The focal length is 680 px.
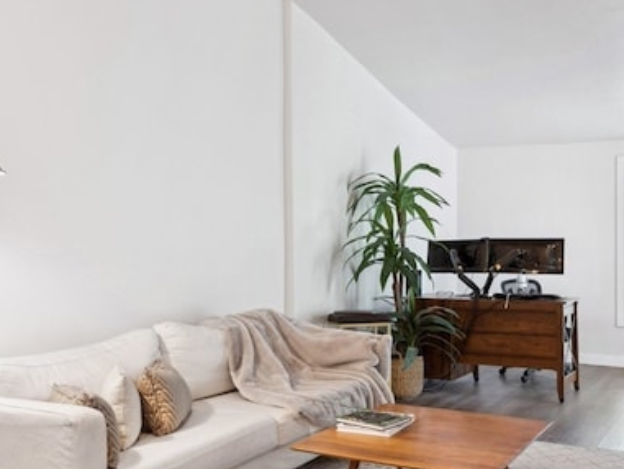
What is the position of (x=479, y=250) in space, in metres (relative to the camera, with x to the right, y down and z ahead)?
(1.26, 0.12, 5.01)

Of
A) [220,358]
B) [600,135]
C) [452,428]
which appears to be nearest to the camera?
[452,428]

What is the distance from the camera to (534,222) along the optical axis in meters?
6.64

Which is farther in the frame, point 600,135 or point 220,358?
point 600,135

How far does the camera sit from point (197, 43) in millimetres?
3991

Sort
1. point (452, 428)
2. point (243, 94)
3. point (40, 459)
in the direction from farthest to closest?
point (243, 94) > point (452, 428) > point (40, 459)

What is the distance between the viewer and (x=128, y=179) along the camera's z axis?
140 inches

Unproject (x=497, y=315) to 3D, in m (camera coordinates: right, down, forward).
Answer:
(1.41, 0.62, 5.03)

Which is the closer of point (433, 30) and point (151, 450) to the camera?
point (151, 450)

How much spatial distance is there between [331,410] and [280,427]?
357 millimetres

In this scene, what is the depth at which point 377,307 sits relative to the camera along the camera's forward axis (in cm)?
553

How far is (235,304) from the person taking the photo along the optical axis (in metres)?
4.19

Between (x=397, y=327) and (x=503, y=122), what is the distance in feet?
7.80

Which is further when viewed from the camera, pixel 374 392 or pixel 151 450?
pixel 374 392

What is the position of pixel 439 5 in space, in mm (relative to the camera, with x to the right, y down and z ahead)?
(833, -1483, 4397)

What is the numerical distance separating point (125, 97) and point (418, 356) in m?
2.73

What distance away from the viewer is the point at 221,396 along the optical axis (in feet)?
11.2

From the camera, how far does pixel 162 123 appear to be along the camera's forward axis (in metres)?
3.76

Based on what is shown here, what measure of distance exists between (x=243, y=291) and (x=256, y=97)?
4.05 ft

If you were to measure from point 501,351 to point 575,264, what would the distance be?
6.28ft

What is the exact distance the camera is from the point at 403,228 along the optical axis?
5013 mm

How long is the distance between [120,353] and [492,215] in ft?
15.5

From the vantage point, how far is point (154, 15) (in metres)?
3.73
